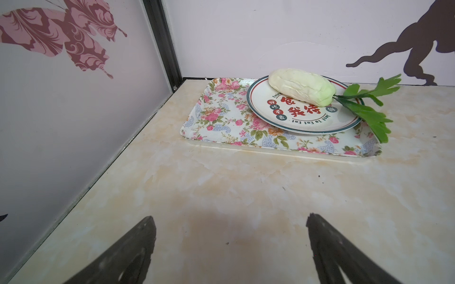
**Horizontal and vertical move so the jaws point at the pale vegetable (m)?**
0.128 meters right, then 0.034 meters up.

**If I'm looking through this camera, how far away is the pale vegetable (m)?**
Approximately 0.288 meters.

